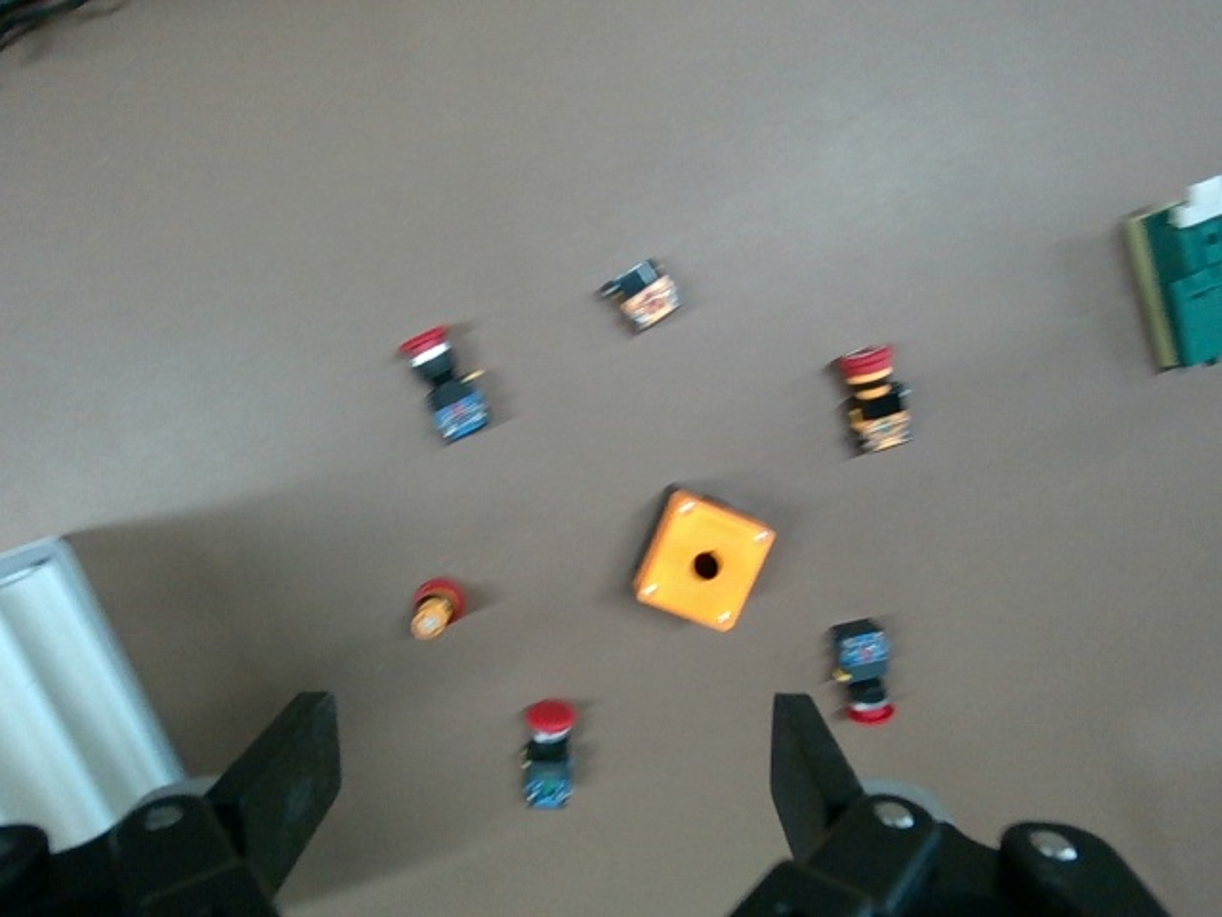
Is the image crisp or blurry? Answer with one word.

Blurry

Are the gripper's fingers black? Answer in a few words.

Yes, they are black.

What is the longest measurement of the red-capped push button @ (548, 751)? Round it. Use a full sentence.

In real life, the red-capped push button @ (548, 751) is about 8 centimeters long.

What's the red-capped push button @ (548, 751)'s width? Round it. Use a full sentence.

In reality, the red-capped push button @ (548, 751) is 4 centimeters wide.

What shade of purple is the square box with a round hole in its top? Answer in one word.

Orange

